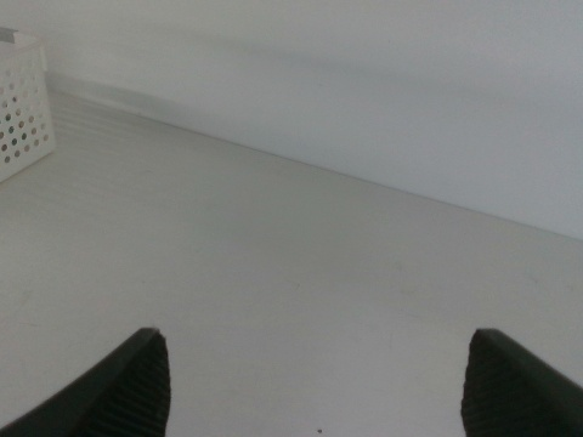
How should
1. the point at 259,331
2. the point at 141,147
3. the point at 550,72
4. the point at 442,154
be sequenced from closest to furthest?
1. the point at 259,331
2. the point at 550,72
3. the point at 442,154
4. the point at 141,147

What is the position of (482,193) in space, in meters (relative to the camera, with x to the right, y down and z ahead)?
(0.213, -0.028, 0.614)

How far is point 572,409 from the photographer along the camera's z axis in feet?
0.271

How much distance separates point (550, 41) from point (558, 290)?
9.08 inches

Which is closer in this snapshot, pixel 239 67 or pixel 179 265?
pixel 179 265

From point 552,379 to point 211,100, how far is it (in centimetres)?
68.4

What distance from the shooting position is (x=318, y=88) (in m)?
0.646

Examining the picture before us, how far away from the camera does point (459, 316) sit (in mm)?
491

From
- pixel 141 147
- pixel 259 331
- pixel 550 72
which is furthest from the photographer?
pixel 141 147

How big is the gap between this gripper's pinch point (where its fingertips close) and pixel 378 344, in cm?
35.9

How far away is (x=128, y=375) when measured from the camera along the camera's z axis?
9.2cm

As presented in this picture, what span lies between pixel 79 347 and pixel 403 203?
1.231 feet

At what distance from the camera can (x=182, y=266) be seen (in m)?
0.536

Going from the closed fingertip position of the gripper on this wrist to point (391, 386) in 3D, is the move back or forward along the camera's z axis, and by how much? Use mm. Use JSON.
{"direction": "forward", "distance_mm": 311}

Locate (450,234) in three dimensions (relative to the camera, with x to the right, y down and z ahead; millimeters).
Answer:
(169, 18, 588)

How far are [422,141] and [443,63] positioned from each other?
3.54 inches

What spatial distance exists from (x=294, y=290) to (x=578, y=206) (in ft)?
1.015

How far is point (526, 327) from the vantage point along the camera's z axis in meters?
0.483

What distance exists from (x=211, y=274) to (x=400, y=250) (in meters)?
0.193

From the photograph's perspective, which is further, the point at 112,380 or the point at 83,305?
the point at 83,305

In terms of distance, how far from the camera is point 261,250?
0.560 meters

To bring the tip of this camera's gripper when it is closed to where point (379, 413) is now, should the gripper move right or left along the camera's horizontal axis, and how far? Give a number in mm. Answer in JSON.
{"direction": "right", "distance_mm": 59}

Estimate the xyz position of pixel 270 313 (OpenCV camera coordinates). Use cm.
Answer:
(-1.9, 8.5, 48.9)

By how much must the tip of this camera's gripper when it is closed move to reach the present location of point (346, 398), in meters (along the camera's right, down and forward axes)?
(0.036, 0.106, 0.302)

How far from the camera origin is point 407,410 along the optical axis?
412mm

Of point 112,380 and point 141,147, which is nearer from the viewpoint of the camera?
point 112,380

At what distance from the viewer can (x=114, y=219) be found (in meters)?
0.594
